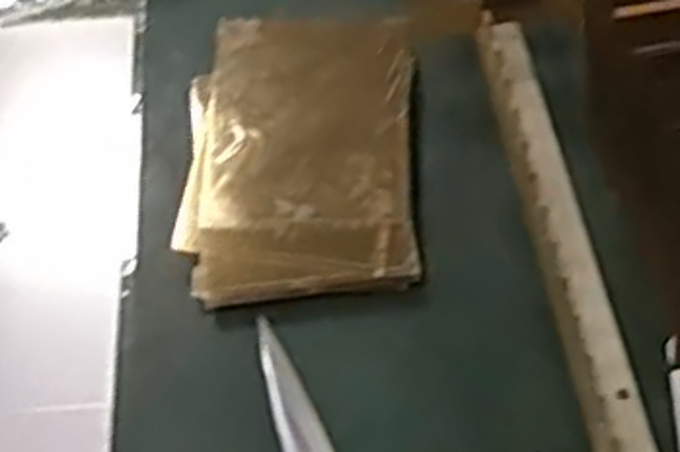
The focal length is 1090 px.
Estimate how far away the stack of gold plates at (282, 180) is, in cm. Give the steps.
Endpoints: (296, 18), (296, 298)
True span: about 11.3 cm
Span in the image = 298 - 18 = 280 px
Distance from the camera = focal length * true span / span in the image = 1090 * 11.3 / 280 = 44.0 cm
